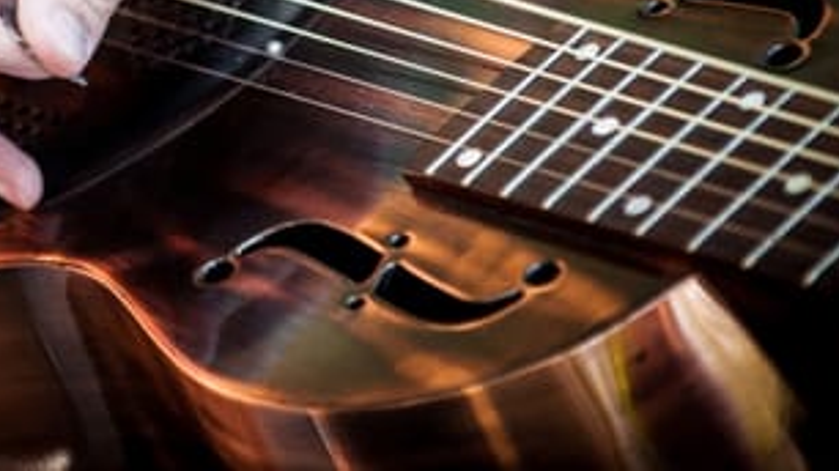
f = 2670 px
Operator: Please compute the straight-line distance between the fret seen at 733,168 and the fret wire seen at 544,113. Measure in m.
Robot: Roughly 0.06 m.
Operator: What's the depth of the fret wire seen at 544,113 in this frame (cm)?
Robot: Close to 71 cm.
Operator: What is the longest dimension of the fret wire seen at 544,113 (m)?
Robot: Approximately 0.05 m.
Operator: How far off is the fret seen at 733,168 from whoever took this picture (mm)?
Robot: It's about 679 mm away.
